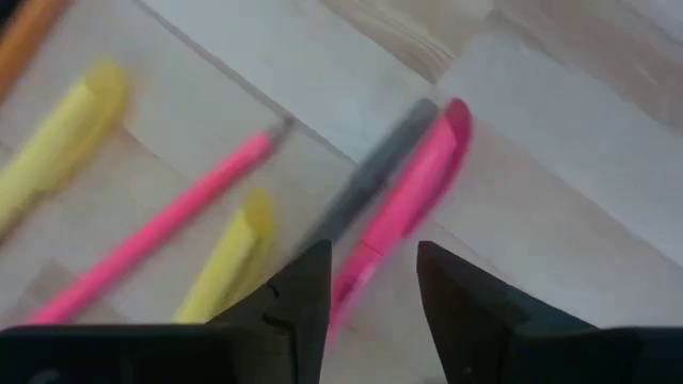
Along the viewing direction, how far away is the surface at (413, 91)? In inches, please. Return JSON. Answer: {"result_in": 5.4}
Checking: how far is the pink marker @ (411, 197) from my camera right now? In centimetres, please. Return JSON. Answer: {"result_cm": 12.5}
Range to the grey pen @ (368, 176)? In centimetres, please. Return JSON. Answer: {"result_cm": 13.1}
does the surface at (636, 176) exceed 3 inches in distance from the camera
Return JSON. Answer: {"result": true}
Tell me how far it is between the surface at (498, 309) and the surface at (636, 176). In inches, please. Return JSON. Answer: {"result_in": 4.5}
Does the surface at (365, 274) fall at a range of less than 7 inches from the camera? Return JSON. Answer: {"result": true}
